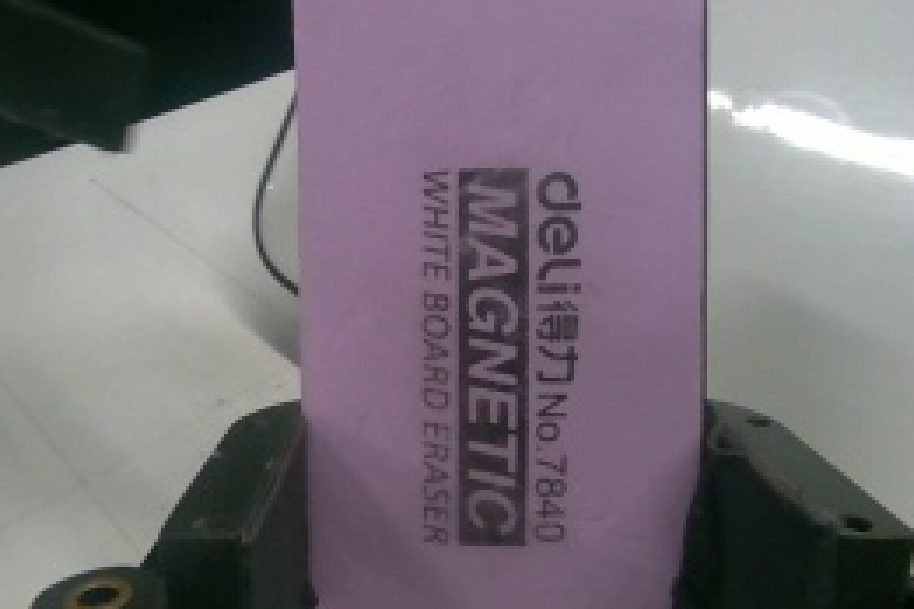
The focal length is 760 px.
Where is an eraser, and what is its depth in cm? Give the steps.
Position in the image: (499, 124)
Opposite edges: (306, 395), (702, 395)
Span in pixels = 702 - 306 = 396 px
Actual span: about 4.5 cm
Depth = focal length * actual span / span in pixels = 760 * 4.5 / 396 = 8.6 cm
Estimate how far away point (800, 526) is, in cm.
6.9
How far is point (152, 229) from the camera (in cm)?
34.2
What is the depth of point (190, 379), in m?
0.26
